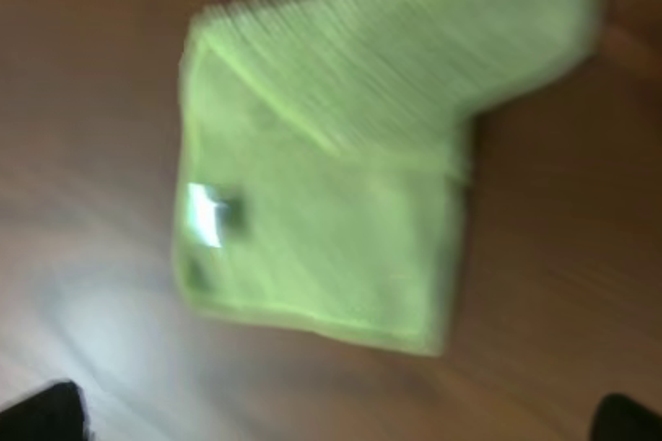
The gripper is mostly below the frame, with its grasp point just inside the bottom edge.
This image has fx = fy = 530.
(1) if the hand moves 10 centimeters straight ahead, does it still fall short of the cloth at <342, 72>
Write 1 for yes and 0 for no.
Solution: 1
